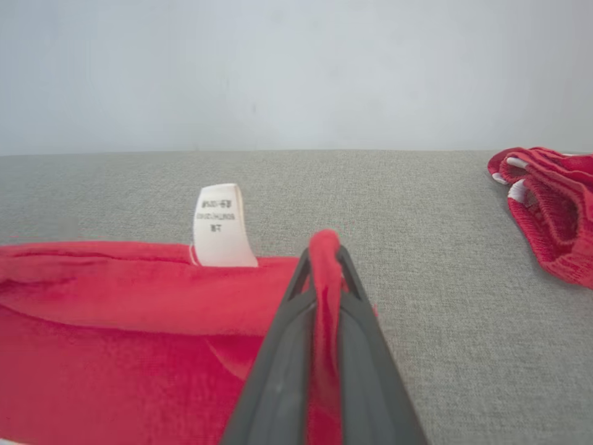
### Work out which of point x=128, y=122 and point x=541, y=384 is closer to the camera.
Closer: point x=541, y=384

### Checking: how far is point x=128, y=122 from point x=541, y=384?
My estimate is 61.0 cm.

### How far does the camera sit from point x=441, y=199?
22.9 cm, roughly.

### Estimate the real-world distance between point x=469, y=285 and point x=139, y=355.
About 17.6 cm apart.

